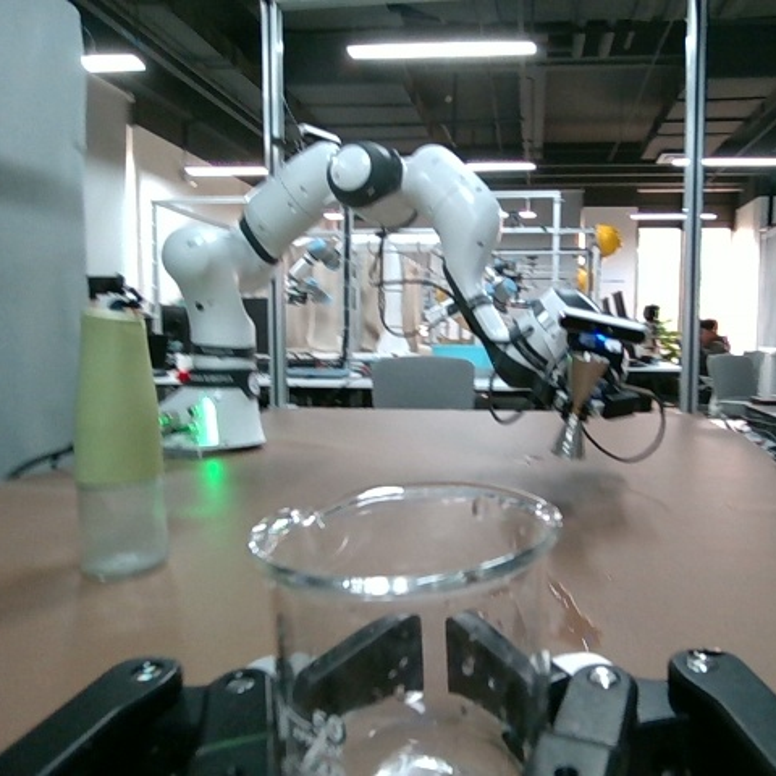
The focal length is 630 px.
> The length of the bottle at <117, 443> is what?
roughly 237 mm
